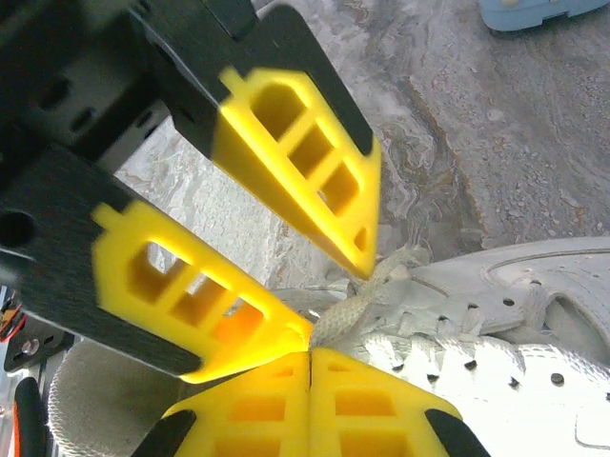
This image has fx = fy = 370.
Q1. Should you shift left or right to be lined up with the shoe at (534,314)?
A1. Right.

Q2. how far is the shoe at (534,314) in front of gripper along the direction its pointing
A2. 3.5cm.

